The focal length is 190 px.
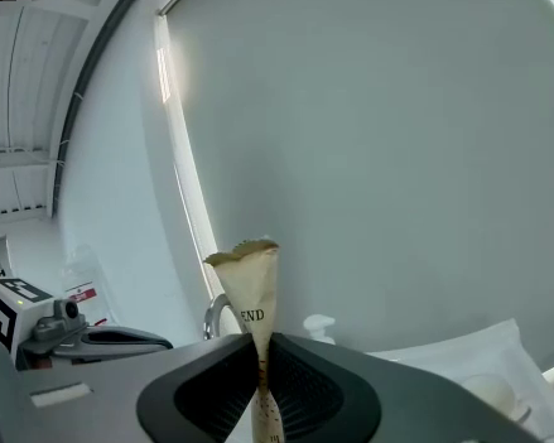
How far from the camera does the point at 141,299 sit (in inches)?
26.15

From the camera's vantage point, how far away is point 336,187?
18.17 inches

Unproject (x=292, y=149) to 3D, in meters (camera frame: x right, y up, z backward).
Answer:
(0.041, 0.193, -0.500)

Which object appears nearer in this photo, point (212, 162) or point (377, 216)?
point (377, 216)

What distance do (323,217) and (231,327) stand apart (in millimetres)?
495

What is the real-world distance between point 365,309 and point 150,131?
0.874 m

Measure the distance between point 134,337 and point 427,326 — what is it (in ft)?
1.977

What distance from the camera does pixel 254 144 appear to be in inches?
21.45

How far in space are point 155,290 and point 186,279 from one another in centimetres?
18.4

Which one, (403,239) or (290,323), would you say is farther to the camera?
(290,323)

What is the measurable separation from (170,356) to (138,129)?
0.784 metres

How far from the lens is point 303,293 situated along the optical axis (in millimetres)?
514

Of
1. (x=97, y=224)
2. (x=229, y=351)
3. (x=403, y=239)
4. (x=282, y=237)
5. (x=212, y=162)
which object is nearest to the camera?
(x=229, y=351)

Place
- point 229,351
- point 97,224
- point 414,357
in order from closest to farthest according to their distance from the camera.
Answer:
point 229,351 → point 414,357 → point 97,224

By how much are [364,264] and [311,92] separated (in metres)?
0.465

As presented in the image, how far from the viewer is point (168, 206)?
0.559m

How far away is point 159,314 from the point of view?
604mm

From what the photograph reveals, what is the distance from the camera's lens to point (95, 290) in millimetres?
907

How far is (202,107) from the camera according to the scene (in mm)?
619

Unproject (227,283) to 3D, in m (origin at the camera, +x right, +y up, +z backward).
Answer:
(-0.027, -0.034, -0.099)

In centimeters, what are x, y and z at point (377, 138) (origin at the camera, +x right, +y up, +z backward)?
(23.7, 20.0, -41.2)

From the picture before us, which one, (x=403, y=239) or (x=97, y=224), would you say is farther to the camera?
(x=97, y=224)

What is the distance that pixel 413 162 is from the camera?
1.259 feet
